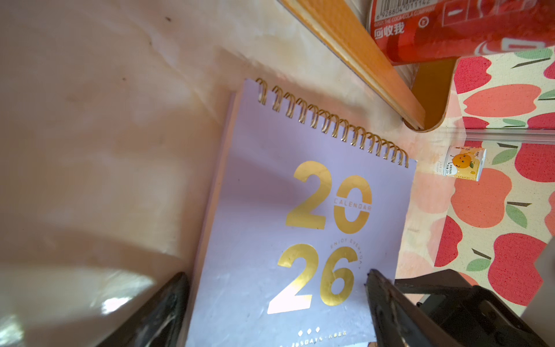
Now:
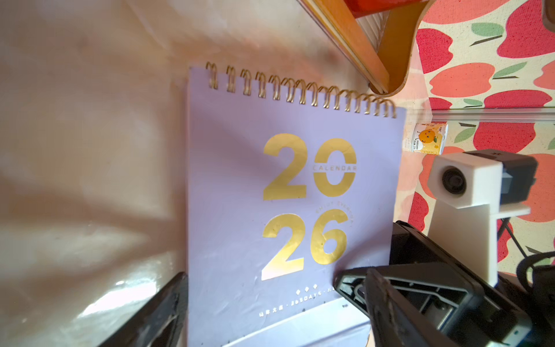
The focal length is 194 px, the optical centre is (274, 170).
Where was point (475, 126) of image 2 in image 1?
[517, 147]
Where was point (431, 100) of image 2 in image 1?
[465, 119]
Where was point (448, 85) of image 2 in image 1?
[485, 105]
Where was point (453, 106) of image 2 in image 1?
[490, 125]
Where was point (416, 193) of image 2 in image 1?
[448, 217]
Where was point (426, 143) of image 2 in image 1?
[461, 168]
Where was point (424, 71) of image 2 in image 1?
[458, 91]
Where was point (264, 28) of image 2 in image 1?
[308, 90]
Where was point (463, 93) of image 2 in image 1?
[503, 113]
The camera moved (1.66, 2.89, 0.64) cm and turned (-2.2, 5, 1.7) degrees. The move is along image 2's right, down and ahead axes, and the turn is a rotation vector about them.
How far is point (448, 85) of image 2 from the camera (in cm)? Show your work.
Same point in image 1: (485, 105)
Lens distortion: small, but non-square pixels can throw off triangulation
Depth by eye ~ 57.7 cm
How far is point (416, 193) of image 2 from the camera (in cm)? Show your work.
Same point in image 1: (448, 217)
Lens distortion: small
Without the rotation = (448, 217) rotated by (2.2, -5, -1.7) degrees = (420, 202)
Parallax in y = 202 - 193 = 9 px, too small to triangulate
Depth by eye ~ 75.5 cm
